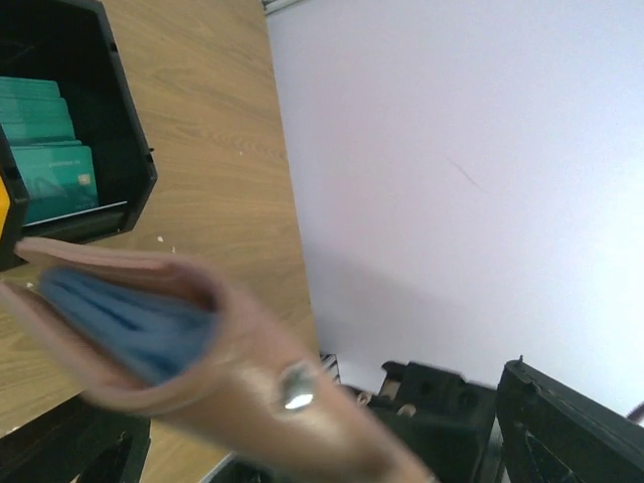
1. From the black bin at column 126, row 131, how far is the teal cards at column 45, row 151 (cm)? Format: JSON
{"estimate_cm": 6.0}
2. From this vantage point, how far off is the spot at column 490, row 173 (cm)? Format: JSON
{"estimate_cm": 65.9}
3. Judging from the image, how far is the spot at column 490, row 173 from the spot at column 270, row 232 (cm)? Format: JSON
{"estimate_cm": 38.1}
